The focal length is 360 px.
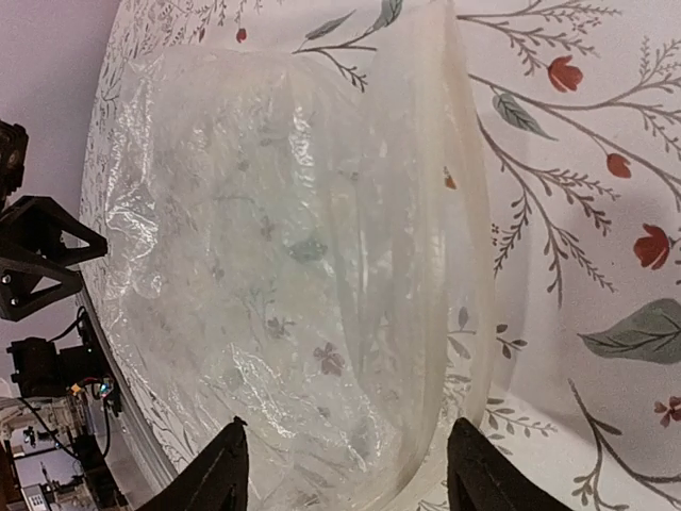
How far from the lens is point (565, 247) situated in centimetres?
9.1

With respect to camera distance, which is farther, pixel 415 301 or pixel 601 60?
pixel 415 301

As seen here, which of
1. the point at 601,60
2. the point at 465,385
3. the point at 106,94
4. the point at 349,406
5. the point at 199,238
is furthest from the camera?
the point at 106,94

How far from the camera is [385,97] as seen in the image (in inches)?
4.94

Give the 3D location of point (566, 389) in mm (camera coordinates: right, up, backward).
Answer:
(69, -42, -91)

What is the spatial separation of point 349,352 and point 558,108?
0.118 metres

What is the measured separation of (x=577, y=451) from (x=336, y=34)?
183 mm

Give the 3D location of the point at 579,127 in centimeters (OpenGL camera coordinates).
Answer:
(6.8, 3.6, -8.5)

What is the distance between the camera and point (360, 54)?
0.131m

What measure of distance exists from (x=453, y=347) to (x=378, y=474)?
74 millimetres

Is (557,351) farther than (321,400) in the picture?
No

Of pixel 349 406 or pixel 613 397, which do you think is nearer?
pixel 613 397

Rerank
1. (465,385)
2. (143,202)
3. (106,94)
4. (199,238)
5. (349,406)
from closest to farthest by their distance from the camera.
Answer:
(465,385), (349,406), (199,238), (143,202), (106,94)

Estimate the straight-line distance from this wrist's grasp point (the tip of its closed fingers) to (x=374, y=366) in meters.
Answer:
0.047

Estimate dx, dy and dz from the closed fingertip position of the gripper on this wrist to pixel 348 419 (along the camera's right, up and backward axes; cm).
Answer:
(0.1, -2.1, -5.5)

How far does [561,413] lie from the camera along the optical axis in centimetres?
9.2

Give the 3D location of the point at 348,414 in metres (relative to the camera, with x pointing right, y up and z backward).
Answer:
(0.003, -0.070, -0.148)

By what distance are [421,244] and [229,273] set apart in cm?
11.9

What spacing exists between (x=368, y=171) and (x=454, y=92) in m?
0.044

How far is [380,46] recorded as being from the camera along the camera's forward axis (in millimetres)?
124

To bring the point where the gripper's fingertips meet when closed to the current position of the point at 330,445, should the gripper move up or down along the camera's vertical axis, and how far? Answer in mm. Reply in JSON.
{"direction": "down", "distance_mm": 40}

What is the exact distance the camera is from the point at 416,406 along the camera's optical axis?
12.7cm

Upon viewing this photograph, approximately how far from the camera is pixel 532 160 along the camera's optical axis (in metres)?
0.095

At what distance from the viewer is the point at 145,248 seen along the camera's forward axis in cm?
28.5

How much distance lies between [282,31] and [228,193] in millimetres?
92

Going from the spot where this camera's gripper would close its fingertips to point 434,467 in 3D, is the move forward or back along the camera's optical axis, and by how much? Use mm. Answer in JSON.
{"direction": "forward", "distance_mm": 29}

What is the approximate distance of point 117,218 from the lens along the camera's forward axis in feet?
1.130
